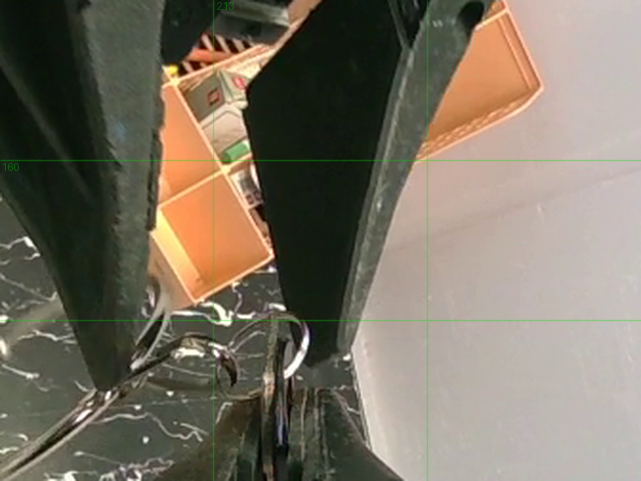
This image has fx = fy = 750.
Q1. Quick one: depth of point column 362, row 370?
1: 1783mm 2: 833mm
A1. 2

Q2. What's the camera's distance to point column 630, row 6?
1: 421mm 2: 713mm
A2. 2

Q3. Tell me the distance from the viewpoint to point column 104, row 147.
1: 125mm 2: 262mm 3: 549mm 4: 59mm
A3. 1

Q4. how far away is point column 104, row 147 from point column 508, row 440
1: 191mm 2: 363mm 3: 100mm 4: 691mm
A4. 4

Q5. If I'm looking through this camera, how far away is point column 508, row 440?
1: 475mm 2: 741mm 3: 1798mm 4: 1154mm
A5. 2

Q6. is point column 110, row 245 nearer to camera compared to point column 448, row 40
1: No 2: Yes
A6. 2

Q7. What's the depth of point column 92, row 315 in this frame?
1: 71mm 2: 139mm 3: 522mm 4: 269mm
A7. 2

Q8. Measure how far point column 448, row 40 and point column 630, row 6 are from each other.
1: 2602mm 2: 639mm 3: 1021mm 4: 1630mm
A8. 2

